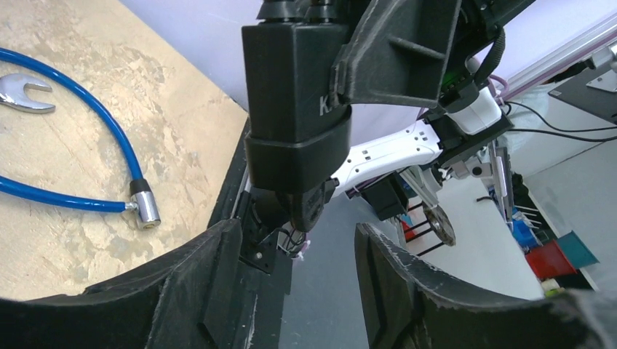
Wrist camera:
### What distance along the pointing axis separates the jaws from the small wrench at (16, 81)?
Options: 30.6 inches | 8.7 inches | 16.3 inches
8.7 inches

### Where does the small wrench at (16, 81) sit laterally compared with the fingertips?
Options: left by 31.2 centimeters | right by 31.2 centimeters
left by 31.2 centimeters

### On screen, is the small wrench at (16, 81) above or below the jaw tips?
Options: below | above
above

